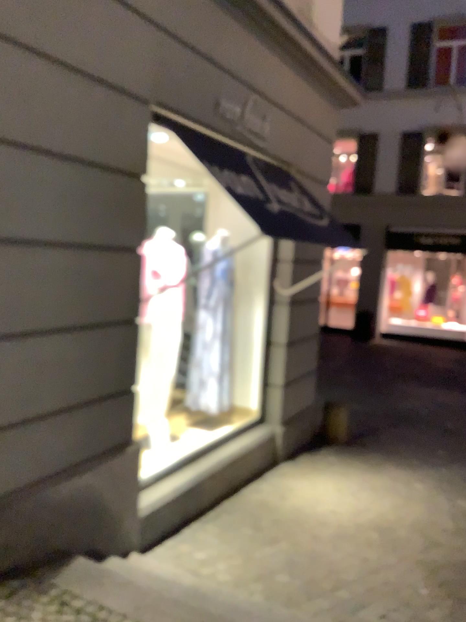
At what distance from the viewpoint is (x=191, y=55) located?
325 centimetres

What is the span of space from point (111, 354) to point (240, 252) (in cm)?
224

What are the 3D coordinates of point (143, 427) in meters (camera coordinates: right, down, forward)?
(-0.63, 0.88, 3.76)

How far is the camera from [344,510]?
414 cm

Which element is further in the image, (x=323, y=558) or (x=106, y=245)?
(x=323, y=558)

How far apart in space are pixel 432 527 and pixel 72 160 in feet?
11.9

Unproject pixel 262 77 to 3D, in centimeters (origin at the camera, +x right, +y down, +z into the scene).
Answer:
(24, -177, 413)

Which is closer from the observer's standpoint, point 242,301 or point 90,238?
point 90,238

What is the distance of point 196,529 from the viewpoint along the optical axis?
3.63 m

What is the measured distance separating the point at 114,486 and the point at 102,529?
0.23 m

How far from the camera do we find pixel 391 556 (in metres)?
3.53

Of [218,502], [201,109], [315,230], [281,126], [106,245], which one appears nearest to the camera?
[106,245]

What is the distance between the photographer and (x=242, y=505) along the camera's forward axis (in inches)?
162

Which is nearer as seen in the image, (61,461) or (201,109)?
(61,461)

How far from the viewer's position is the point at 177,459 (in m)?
3.93

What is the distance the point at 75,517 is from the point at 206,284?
239 centimetres

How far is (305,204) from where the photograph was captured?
14.4ft

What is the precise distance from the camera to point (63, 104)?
2.40 m

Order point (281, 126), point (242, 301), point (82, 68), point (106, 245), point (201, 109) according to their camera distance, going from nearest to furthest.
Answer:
point (82, 68) → point (106, 245) → point (201, 109) → point (281, 126) → point (242, 301)

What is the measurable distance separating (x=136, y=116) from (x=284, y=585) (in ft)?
9.12

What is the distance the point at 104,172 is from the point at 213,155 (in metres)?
0.94

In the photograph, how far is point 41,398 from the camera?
247cm

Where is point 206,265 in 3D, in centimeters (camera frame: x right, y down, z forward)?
(-23, -35, 466)
